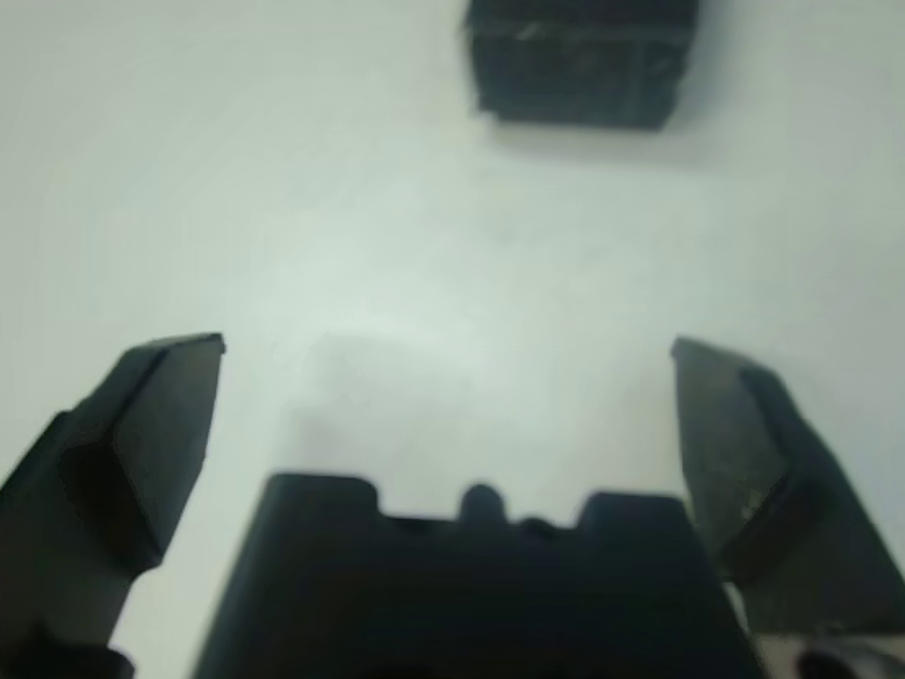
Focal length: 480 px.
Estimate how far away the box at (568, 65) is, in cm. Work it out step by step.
Real span ≈ 5.5 cm
Edge pixels: (470, 65), (686, 65)
Apparent span = 686 − 470 = 216 px
Depth = focal length × real span / apparent span = 480 × 5.5 / 216 = 12.2 cm
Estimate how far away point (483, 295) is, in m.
0.132
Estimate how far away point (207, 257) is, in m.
0.156
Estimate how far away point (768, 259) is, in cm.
11.8
